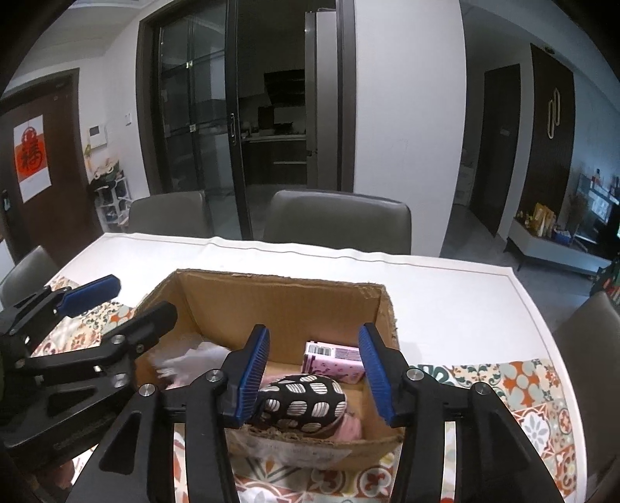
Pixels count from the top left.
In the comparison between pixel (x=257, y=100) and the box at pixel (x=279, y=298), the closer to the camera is the box at pixel (x=279, y=298).
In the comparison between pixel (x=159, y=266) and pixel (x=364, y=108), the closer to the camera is pixel (x=159, y=266).
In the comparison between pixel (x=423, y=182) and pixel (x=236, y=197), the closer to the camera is pixel (x=423, y=182).
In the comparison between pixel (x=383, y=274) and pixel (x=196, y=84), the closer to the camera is pixel (x=383, y=274).
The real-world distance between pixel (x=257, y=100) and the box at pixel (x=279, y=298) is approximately 144.3 inches.
